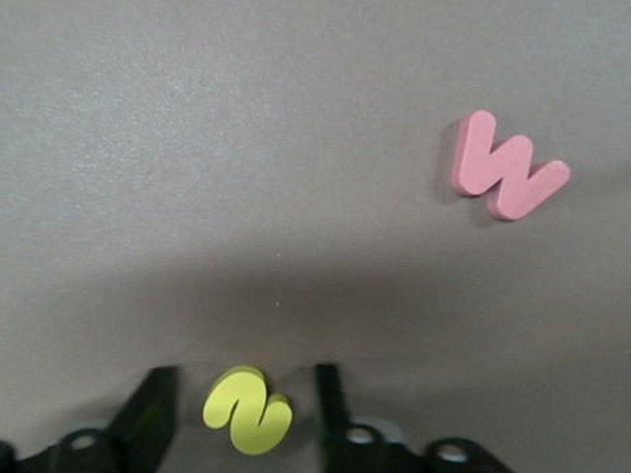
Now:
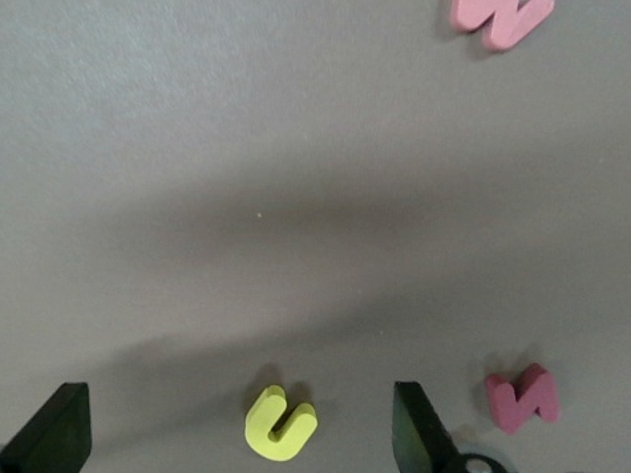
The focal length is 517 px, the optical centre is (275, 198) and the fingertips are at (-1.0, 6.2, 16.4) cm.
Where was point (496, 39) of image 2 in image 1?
[503, 206]
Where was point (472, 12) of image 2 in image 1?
[476, 175]
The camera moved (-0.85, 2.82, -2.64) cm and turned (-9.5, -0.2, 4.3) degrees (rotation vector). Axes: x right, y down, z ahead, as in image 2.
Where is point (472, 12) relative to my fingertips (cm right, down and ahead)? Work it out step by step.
Same point in image 1: (476, 175)
Lens distortion: small
With the camera's turn undone = (476, 175) rotated by (9.5, 0.2, -4.3) degrees = (477, 72)
Shift in y = 72 - 12 = 60 px
Pixels from centre = 72 - 198 = -126 px
Depth = (focal length · move down - pixels from centre · move ahead) / shift = (517 · 2.82 - (-126) · (-2.64)) / 60 = (1457.94 - 332.64) / 60 = 1125.3 / 60 = 18.8 cm
Right of the camera = (x - centre x) · depth / focal length = (472 - 275) · 18.8 / 517 = 7.2 cm
Down from the camera = (y - centre y) · depth / focal length = (12 - 198) · 18.8 / 517 = -6.8 cm
Offset = (right, down, depth) - fingertips = (7.2, -6.8, 18.8) - (-1.0, 6.2, 16.4) = (8.2, -13.0, 2.4) cm
Is that point where the fingertips would close? no
